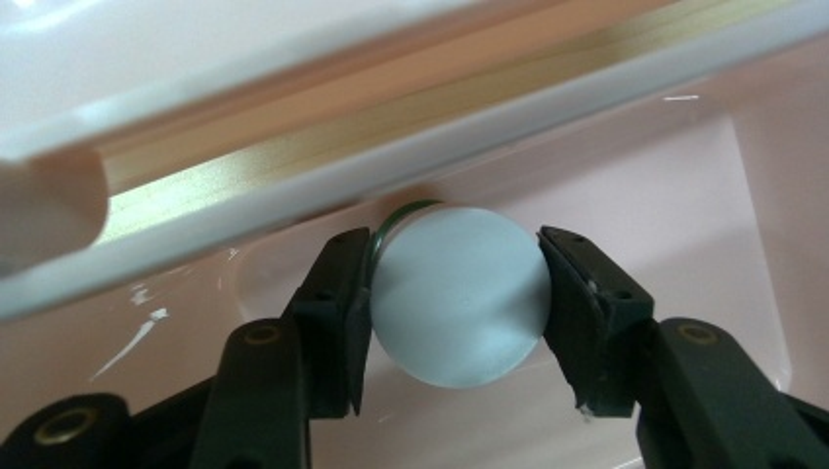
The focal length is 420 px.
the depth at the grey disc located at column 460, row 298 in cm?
9.1 cm.
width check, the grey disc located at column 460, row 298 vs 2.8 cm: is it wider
Yep.
